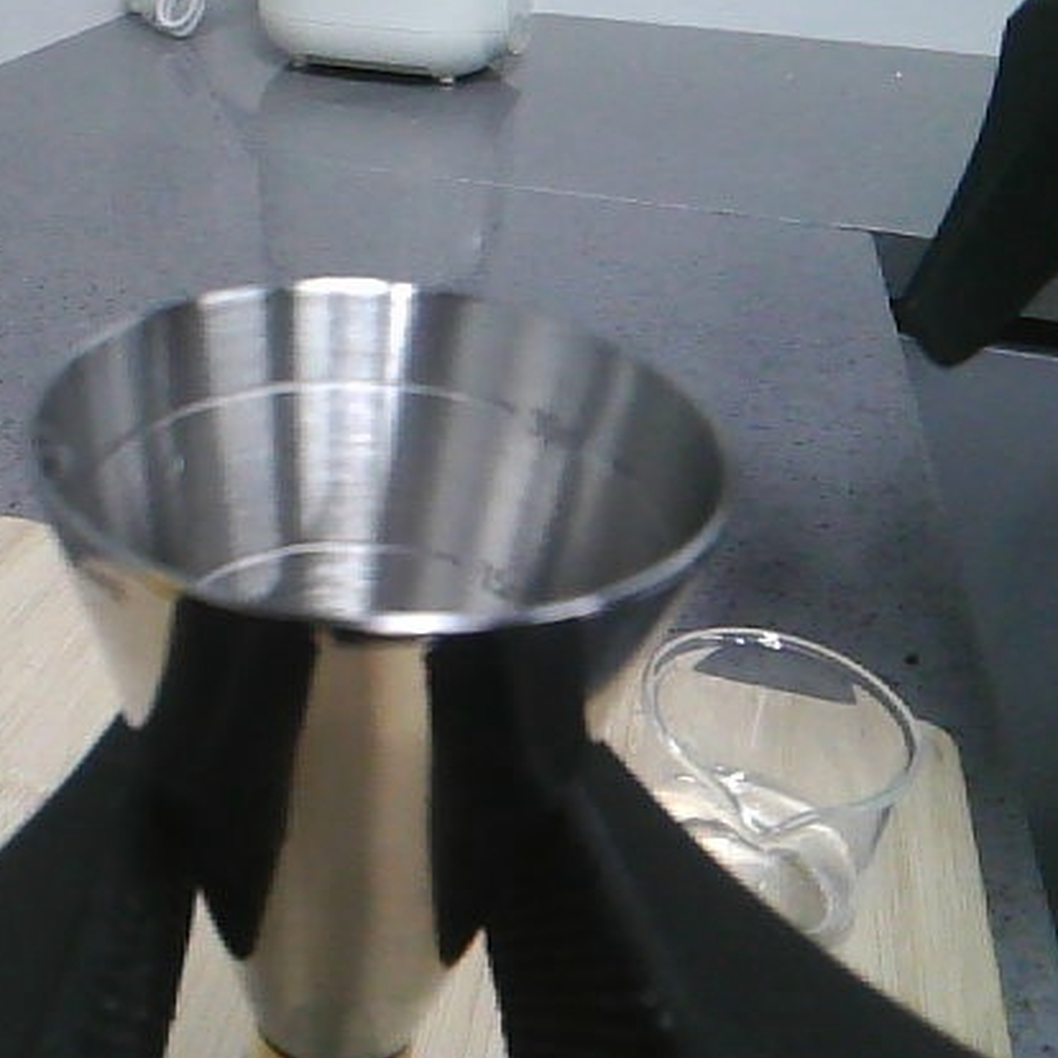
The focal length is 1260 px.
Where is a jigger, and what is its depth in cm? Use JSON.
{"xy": [382, 525], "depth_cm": 10.7}
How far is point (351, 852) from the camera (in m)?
0.08
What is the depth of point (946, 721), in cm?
35.1
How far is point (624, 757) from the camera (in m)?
0.10
